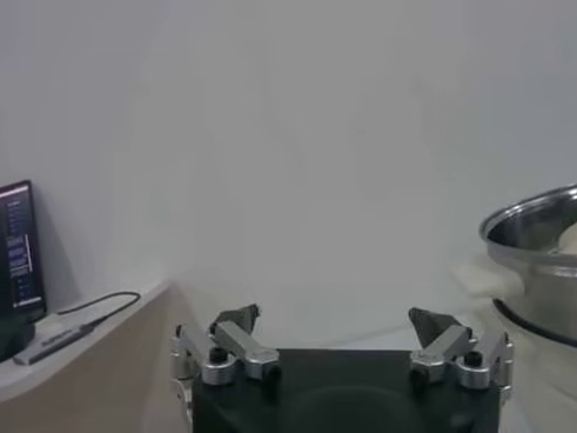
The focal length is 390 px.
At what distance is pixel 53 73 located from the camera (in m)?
0.75

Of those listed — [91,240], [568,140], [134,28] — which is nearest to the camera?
[568,140]

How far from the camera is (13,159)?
789 millimetres

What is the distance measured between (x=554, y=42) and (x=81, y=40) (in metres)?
0.82

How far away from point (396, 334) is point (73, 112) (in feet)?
2.37

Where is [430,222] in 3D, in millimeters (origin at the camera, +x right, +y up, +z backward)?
(248, -11, -656)

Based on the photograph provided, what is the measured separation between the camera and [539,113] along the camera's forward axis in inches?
23.51

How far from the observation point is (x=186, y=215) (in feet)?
2.42

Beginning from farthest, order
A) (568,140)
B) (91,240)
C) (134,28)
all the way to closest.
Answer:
(91,240), (134,28), (568,140)

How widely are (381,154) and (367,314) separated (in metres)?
0.29

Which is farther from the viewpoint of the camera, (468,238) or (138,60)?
(138,60)

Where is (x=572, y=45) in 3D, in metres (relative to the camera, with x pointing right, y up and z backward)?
(0.452, 0.272, -0.574)

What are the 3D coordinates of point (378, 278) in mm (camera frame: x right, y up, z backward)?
(164, -111, -686)

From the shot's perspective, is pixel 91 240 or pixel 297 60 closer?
pixel 297 60

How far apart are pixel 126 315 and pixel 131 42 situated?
0.48 meters

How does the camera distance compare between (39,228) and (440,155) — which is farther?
(39,228)

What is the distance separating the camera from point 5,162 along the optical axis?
0.79 m

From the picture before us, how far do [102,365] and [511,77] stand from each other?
0.94 m

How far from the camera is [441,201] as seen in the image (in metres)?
0.65

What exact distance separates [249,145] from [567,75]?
53.7 centimetres

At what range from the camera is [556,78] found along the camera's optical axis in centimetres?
58.5

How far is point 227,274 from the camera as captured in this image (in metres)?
0.74

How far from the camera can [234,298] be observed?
2.434 ft
